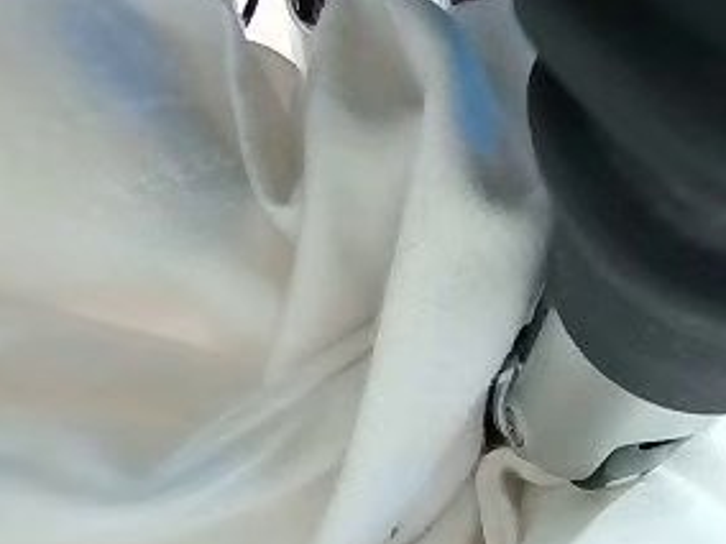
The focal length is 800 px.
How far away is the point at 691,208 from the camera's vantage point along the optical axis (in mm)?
78

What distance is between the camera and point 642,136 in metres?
0.076

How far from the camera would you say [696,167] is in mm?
74

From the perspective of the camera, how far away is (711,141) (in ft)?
0.232

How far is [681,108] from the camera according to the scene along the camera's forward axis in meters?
0.071

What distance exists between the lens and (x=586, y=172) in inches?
3.40

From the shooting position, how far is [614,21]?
0.072 meters
